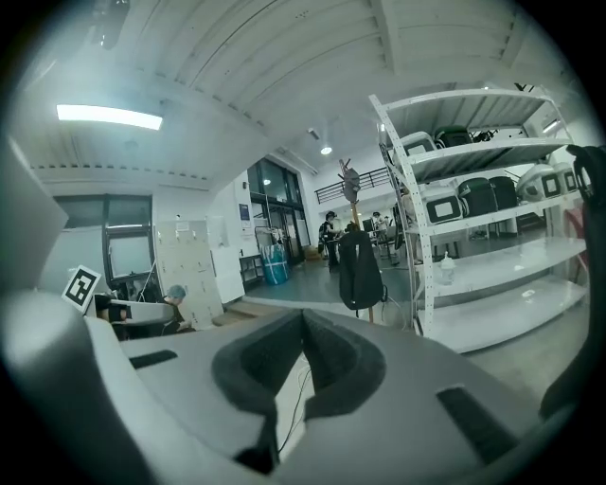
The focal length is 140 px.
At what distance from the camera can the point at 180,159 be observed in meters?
1.790

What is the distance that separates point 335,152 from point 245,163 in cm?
495.7

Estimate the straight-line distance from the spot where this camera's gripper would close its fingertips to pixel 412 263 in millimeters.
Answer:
1448

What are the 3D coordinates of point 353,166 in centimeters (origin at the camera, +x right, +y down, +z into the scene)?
(234.6, -342.8, 598.8)

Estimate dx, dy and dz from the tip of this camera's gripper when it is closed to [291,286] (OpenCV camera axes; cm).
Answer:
(-22.7, 86.3, 262.3)

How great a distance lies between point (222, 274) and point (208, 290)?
0.382 metres

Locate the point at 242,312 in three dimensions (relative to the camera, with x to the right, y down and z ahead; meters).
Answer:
(-0.953, 1.142, 2.026)

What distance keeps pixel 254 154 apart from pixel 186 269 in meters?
2.180

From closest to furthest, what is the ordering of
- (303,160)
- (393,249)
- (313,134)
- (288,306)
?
1. (288,306)
2. (393,249)
3. (313,134)
4. (303,160)

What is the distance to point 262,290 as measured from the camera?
2.764 metres

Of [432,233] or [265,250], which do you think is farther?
[265,250]

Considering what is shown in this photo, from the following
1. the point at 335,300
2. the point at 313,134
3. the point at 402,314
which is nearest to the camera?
the point at 402,314

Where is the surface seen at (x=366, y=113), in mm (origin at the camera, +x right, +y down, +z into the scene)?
(2042, -4062, 3438)

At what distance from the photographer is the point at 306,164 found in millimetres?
6173

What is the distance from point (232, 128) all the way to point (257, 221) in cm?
283.5

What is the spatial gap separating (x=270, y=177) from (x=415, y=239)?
4.989 m

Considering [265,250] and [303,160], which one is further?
[303,160]

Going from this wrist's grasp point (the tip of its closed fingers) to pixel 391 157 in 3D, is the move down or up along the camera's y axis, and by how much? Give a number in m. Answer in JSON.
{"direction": "up", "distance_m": 0.861}

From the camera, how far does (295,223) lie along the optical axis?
5.891 metres

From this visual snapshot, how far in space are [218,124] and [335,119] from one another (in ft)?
13.102

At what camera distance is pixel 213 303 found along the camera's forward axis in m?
2.150

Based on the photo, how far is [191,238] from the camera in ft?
6.715

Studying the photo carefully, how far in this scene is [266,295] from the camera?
2439 mm

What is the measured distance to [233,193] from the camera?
3.405 metres

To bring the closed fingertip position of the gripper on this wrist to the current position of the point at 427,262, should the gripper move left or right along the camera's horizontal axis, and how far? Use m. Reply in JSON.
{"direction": "right", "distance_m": 0.704}

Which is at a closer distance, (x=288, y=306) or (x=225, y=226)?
(x=288, y=306)

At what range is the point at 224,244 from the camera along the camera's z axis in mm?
2655
